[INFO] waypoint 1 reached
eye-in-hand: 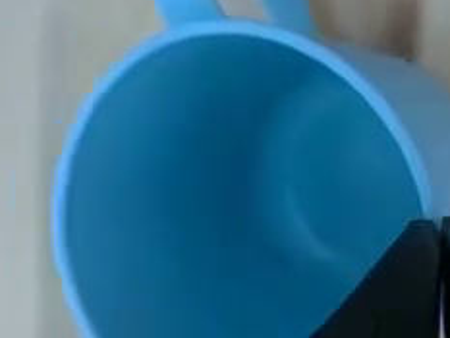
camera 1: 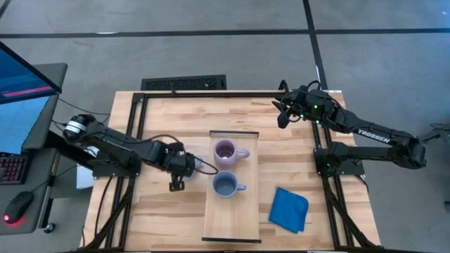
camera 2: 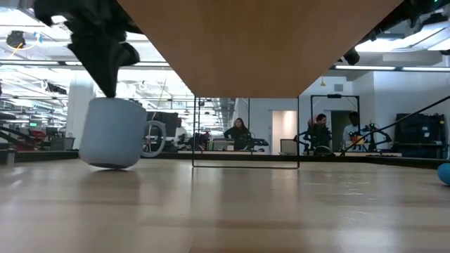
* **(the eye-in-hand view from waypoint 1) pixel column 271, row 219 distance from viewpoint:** 192 mm.
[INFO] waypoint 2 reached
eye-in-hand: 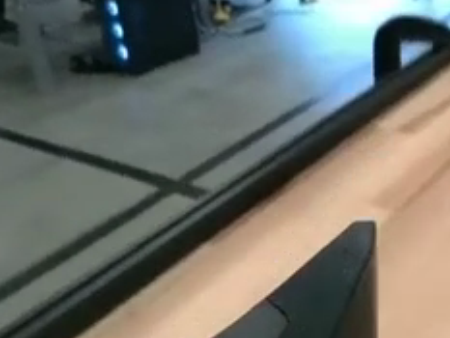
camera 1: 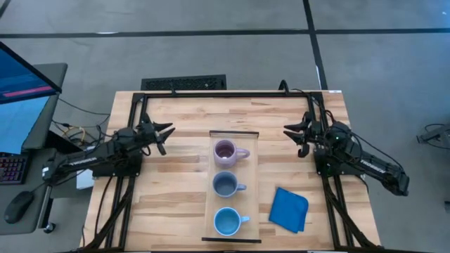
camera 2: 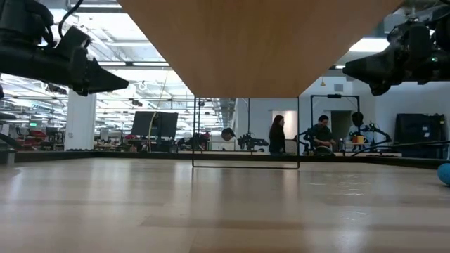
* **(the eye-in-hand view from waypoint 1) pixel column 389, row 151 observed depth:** 186 mm.
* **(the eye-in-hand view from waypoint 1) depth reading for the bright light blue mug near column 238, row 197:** 186 mm.
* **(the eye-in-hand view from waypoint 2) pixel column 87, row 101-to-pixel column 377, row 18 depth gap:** 609 mm.
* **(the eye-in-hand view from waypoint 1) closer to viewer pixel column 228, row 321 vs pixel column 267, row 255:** Pixel column 228, row 321.
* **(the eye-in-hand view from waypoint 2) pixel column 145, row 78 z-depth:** 3413 mm.
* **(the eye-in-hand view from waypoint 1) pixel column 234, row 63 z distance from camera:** 158 mm.
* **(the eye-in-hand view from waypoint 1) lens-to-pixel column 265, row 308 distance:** 171 mm.
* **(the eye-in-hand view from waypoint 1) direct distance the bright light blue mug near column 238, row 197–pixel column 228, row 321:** 39 mm.
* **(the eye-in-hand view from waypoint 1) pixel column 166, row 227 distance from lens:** 164 mm.
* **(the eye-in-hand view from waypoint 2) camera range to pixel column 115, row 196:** 2320 mm.
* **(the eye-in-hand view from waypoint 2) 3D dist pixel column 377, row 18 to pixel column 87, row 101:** 1816 mm.
